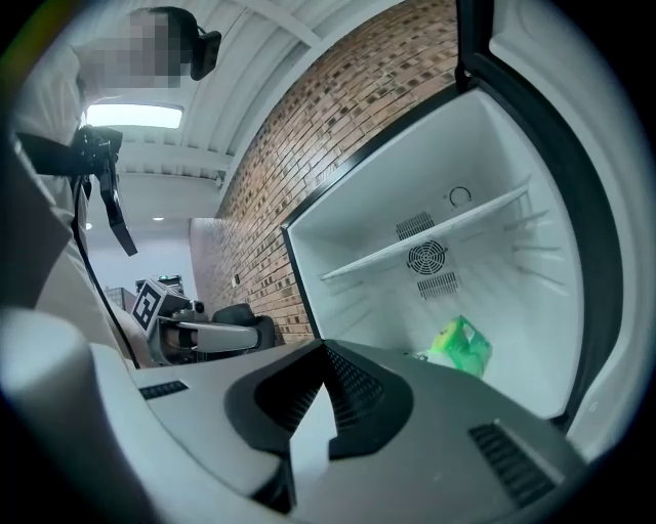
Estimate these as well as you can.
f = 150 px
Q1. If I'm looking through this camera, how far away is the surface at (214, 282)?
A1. About 89.0 inches from the camera.

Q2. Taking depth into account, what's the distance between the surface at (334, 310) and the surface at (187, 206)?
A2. Around 87.6 inches.

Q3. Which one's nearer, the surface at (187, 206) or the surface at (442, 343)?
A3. The surface at (442, 343), by the look of it.

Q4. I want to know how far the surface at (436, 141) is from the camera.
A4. I'd estimate 5.6 inches.

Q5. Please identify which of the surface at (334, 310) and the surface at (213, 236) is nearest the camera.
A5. The surface at (334, 310) sits closer.

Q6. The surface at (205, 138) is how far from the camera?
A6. I'd estimate 44.4 inches.

